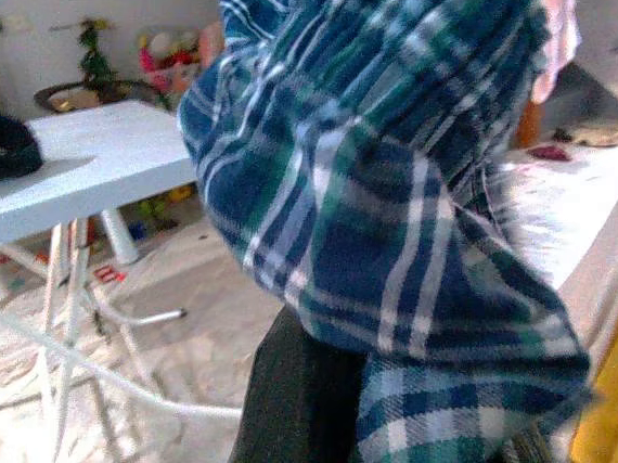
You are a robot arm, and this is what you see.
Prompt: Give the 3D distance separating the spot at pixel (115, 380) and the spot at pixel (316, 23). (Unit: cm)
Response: Roughly 103.2 cm.

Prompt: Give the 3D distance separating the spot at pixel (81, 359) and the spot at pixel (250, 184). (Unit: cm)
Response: Roughly 97.9 cm.

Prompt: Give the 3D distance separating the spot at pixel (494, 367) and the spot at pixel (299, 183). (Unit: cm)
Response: Roughly 3.7 cm.

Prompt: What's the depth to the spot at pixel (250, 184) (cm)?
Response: Roughly 7.1 cm.

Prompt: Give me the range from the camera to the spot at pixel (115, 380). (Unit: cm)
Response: Roughly 94.7 cm.

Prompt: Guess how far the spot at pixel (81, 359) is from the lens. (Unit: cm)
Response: Roughly 89.7 cm.

